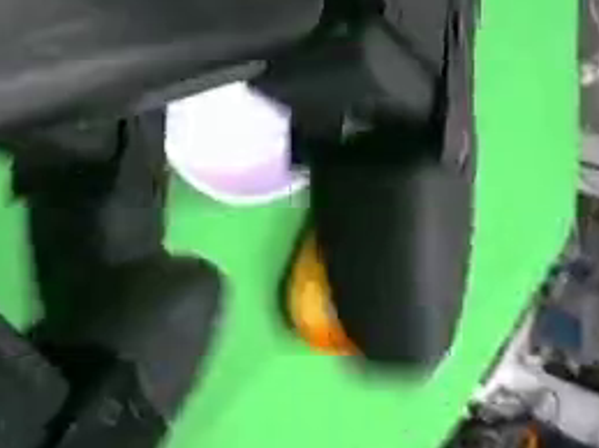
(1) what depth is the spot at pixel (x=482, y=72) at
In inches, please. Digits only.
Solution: 24.4
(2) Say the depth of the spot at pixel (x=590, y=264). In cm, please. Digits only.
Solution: 309.2
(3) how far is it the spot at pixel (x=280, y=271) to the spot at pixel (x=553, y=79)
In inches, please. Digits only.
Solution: 14.2
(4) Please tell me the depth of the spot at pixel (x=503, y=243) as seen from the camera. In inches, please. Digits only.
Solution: 29.7
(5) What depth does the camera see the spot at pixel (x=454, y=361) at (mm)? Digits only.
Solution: 742
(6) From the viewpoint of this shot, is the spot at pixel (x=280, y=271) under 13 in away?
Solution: nope
